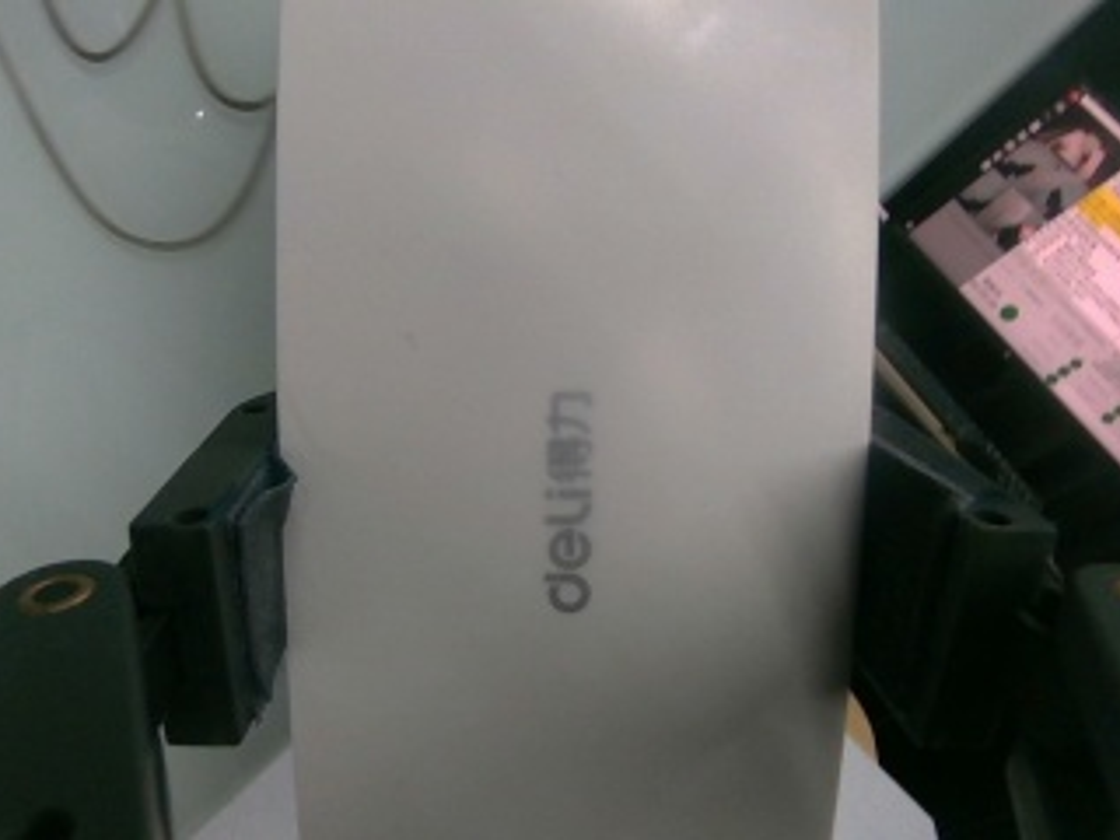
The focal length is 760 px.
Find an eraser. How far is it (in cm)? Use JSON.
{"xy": [575, 351], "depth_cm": 8.2}
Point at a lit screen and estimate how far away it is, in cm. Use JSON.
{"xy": [1097, 299], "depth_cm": 122.2}
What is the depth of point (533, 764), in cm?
8.6
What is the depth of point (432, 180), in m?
0.081
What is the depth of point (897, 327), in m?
1.380
